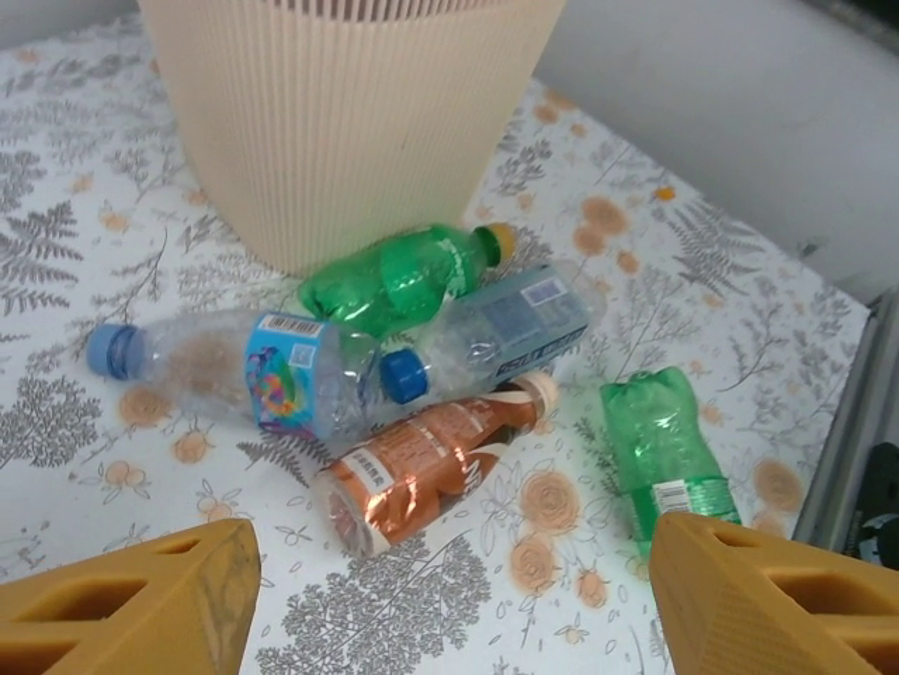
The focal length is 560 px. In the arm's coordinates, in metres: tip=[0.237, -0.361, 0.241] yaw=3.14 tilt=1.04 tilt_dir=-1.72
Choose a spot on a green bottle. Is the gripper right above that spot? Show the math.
Green bottle: at (669, 471)
Where the gripper would land: (353, 646)
Offset right in the image ≈ 0.173 m
Offset up in the image ≈ 0.087 m
Image right, in the arm's axes = (cos(yaw), sin(yaw)) = (cos(3.14), sin(3.14)) = (-1.000, 0.002)
Image up, in the arm's axes = (-sin(yaw), cos(yaw)) = (-0.002, -1.000)
Move = offset right × image right + offset up × image up = 0.173 × (-1.000, 0.002) + 0.087 × (-0.002, -1.000) = (-0.173, -0.087) m
Goal = tip + move = (0.237, -0.361) + (-0.173, -0.087) = (0.064, -0.448) m
Length of the move = √((-0.173)² + (-0.087)²) = 0.194 m
Lined up (within 0.02 m)? 0.194 ≥ 0.02, so no
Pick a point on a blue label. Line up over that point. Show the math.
Blue label: at (285, 343)
Where the gripper would land: (353, 646)
Offset right in the image ≈ -0.050 m
Offset up in the image ≈ 0.132 m
Image right, in the arm's axes = (cos(yaw), sin(yaw)) = (cos(3.14), sin(3.14)) = (-1.000, 0.002)
Image up, in the arm's axes = (-sin(yaw), cos(yaw)) = (-0.002, -1.000)
Move = offset right × image right + offset up × image up = -0.050 × (-1.000, 0.002) + 0.132 × (-0.002, -1.000) = (0.050, -0.132) m
Goal = tip + move = (0.237, -0.361) + (0.050, -0.132) = (0.287, -0.493) m
Length of the move = √(0.050² + (-0.132)²) = 0.141 m
Lined up already (within 0.02 m)? 0.141 ≥ 0.02, so no
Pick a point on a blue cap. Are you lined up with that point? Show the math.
Blue cap: at (403, 376)
Where the gripper would land: (353, 646)
Offset right in the image ≈ 0.017 m
Offset up in the image ≈ 0.142 m
Image right, in the arm's axes = (cos(yaw), sin(yaw)) = (cos(3.14), sin(3.14)) = (-1.000, 0.002)
Image up, in the arm's axes = (-sin(yaw), cos(yaw)) = (-0.002, -1.000)
Move = offset right × image right + offset up × image up = 0.017 × (-1.000, 0.002) + 0.142 × (-0.002, -1.000) = (-0.017, -0.142) m
Goal = tip + move = (0.237, -0.361) + (-0.017, -0.142) = (0.220, -0.503) m
Length of the move = √((-0.017)² + (-0.142)²) = 0.143 m
Lined up (within 0.02 m)? 0.143 ≥ 0.02, so no
